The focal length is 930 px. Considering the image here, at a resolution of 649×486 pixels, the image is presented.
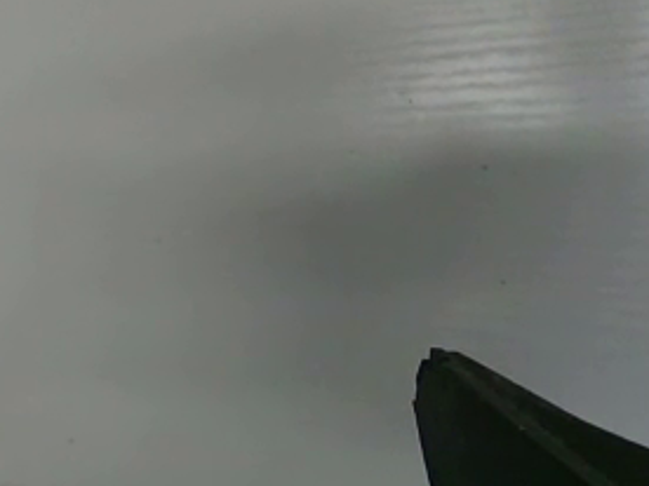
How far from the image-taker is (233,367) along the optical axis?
0.326 m

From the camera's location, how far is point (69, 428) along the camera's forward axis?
34.8 cm

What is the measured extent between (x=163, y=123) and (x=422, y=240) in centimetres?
9.6

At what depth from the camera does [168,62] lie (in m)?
0.313

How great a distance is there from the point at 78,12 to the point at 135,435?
6.18 inches

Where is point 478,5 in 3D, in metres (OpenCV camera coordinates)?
(0.045, -0.071, 0.286)

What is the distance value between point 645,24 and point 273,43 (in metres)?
0.109

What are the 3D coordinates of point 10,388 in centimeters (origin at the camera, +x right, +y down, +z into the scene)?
(-12.4, 5.8, 35.3)

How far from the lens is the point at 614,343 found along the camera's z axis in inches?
11.53

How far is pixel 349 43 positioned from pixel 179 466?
16.3 centimetres

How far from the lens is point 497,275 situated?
0.298 meters

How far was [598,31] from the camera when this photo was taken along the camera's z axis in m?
0.279

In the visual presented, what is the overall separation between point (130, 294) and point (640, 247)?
0.168 meters

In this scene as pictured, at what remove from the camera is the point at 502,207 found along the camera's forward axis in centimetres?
29.4

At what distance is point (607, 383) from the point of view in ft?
0.970

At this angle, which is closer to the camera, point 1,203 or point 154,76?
point 154,76

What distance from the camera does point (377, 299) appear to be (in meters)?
0.309

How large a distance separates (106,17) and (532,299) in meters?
0.170

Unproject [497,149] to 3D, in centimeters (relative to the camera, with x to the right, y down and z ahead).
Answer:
(5.1, -2.8, 29.2)
